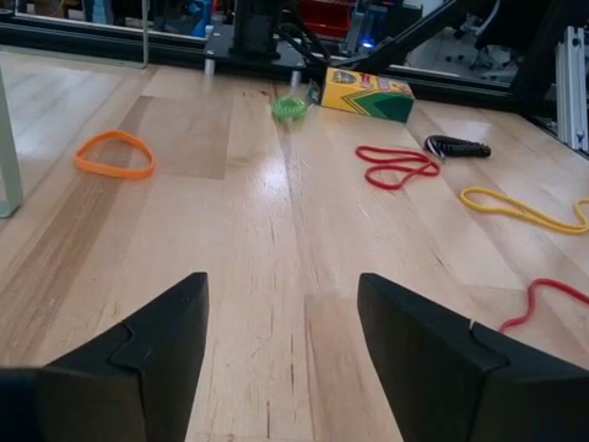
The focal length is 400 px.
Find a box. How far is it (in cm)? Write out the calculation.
Position in the image: (365, 93)
Endpoints: (323, 86), (412, 103)
Apparent span = √((412 − 323)² + (103 − 86)²) = 91 px
Physical span ≈ 9.7 cm
Distance from the camera = focal length × physical span ÷ apparent span = 400 × 9.7 ÷ 91 = 42.6 cm
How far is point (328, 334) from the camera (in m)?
0.180
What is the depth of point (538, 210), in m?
0.306
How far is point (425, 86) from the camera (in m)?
0.511
